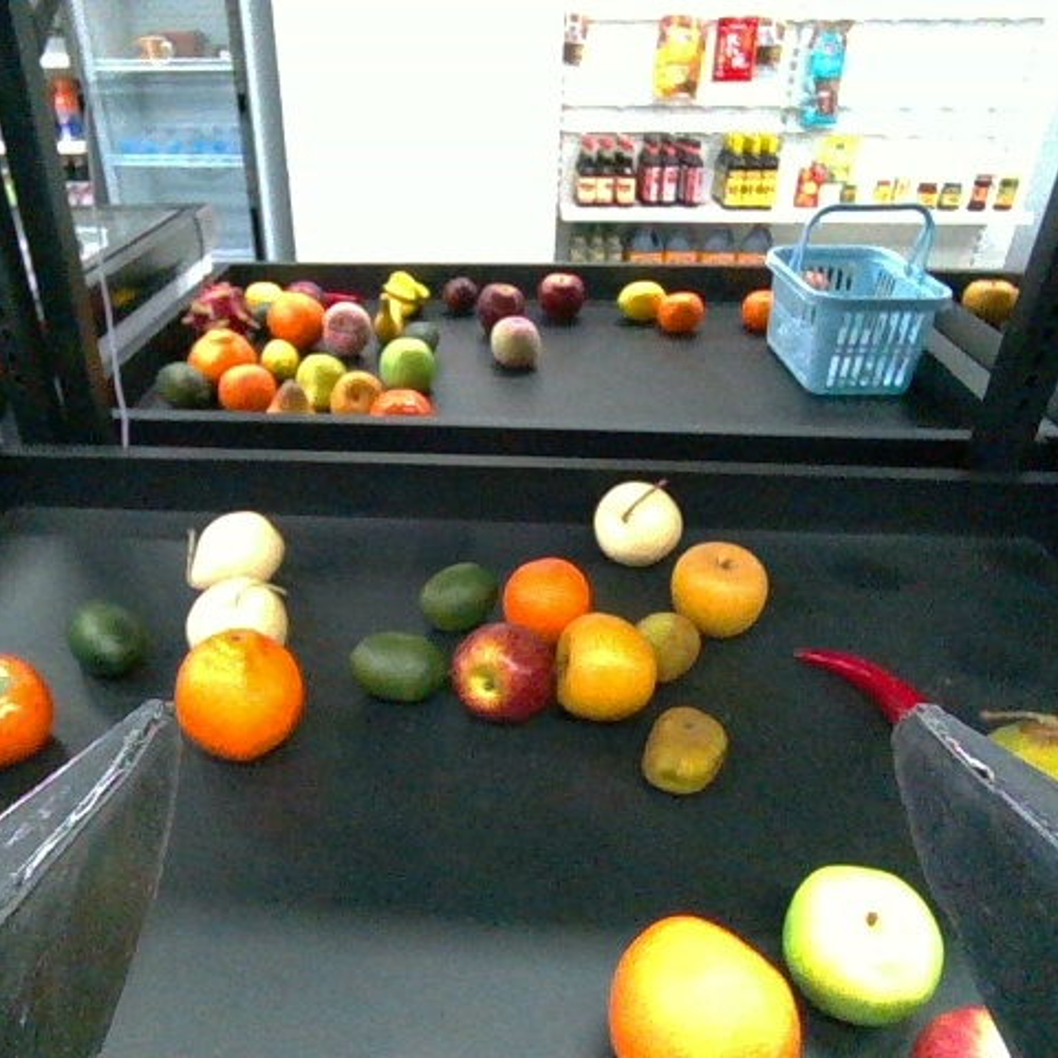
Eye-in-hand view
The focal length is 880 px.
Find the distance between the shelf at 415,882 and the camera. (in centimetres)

58.5

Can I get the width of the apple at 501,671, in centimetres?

8.1

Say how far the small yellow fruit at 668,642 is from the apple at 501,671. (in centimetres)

15.5

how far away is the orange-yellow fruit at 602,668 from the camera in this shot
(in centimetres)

68.4

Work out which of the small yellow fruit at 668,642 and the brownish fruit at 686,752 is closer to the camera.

brownish fruit

